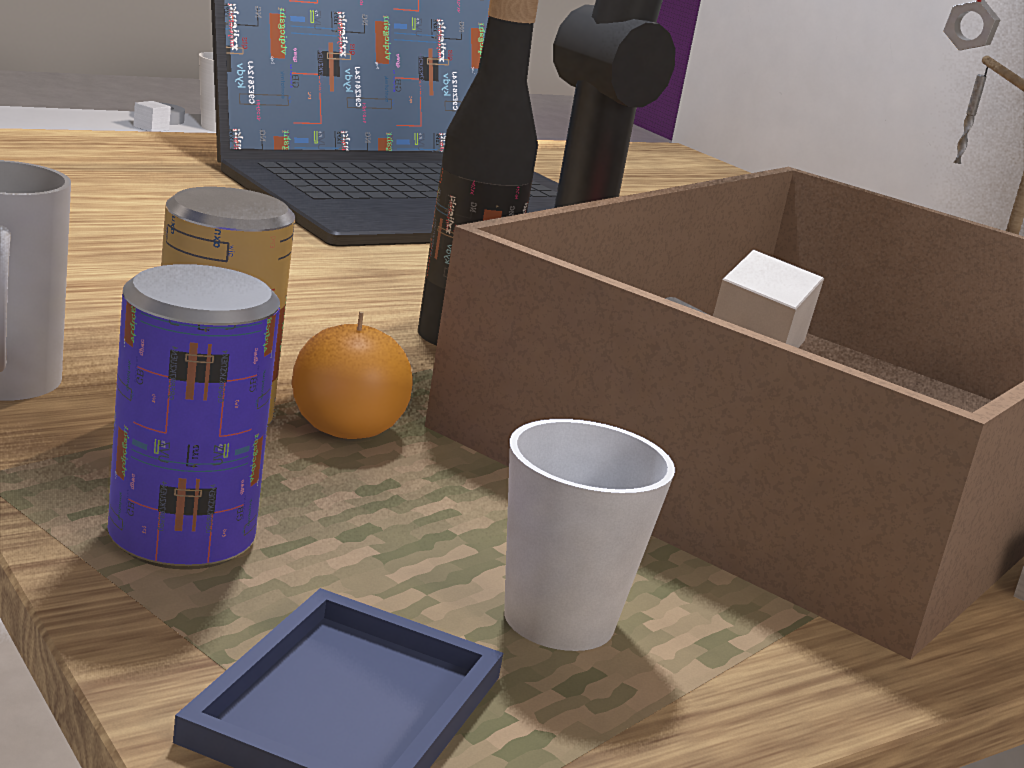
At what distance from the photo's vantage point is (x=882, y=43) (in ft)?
4.79

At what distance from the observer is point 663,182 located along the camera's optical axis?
1.51 metres

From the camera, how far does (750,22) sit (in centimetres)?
161.3

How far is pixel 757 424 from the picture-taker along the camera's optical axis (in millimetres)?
672

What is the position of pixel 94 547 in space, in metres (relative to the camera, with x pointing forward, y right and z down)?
(0.623, -0.185, 0.073)

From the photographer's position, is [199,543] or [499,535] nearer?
[199,543]

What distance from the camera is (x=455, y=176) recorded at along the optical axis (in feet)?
2.93

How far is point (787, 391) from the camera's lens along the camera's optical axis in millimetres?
658

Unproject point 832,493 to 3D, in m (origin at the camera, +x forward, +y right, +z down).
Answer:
(0.655, 0.150, 0.051)

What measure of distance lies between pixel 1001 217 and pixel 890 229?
1.294ft

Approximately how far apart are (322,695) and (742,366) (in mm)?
258

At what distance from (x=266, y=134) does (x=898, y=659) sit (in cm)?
82.0

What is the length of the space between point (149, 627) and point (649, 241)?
46.4cm

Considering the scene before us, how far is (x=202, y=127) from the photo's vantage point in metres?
2.14

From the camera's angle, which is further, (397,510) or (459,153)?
(459,153)

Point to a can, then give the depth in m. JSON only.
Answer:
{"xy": [191, 414], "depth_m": 0.586}

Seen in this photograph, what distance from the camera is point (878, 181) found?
1479 millimetres
